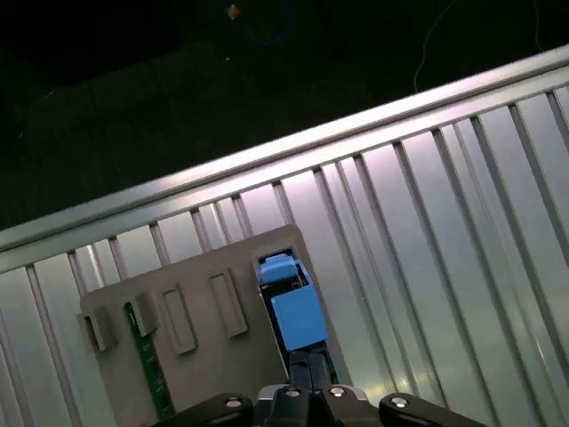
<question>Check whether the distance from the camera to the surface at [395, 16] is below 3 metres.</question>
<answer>yes</answer>
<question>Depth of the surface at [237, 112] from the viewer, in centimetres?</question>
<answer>roughly 113.3 centimetres</answer>
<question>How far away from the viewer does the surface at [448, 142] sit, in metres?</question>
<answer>roughly 0.331 metres</answer>
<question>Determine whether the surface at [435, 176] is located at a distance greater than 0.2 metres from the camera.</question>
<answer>yes</answer>
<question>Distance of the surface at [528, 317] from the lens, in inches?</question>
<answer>roughly 12.7 inches</answer>
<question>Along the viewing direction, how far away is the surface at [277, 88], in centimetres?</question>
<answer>roughly 114.3 centimetres</answer>
